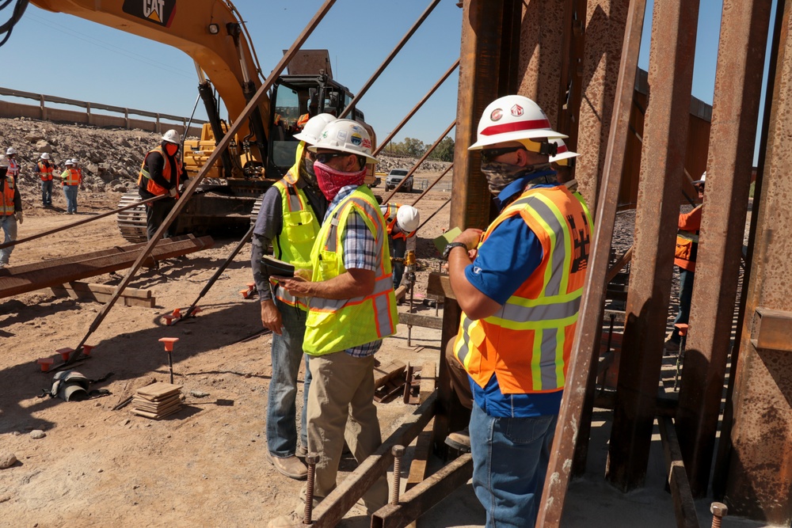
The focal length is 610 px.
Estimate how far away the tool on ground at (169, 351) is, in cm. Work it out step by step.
Opposite edges: (175, 337), (169, 383)
Real size ≈ 37.4 cm
Size in pixels = √((175 - 169)² + (383 - 337)²) = 46 px
Depth = focal length · real size / size in pixels = 610 · 37.4 / 46 = 496.0 cm
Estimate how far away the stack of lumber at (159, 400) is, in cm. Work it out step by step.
Opposite edges: (131, 402), (181, 402)
Real size ≈ 37.9 cm
Size in pixels = 181 - 131 = 50 px
Depth = focal length · real size / size in pixels = 610 · 37.9 / 50 = 462.4 cm
